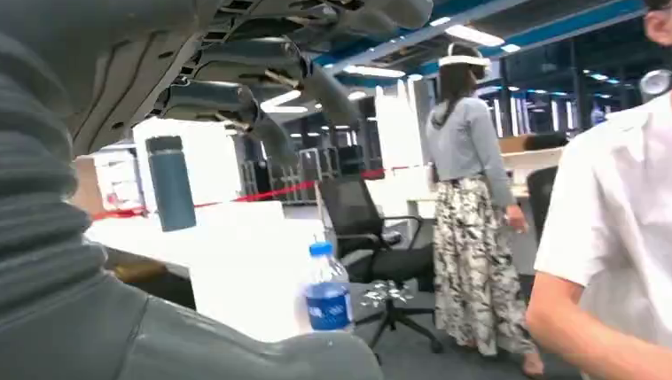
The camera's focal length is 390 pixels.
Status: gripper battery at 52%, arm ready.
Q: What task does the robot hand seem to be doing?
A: It's hard to be sure, but the hand seems to be reaching out near a plastic bottle.
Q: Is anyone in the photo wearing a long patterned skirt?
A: Yes, the standing woman is.
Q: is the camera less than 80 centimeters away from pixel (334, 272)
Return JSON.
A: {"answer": true}
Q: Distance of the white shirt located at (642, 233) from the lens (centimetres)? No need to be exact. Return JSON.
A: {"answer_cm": 51}
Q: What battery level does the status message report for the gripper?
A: The gripper battery is at 52%.
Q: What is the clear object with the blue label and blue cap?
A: It is a plastic water bottle.
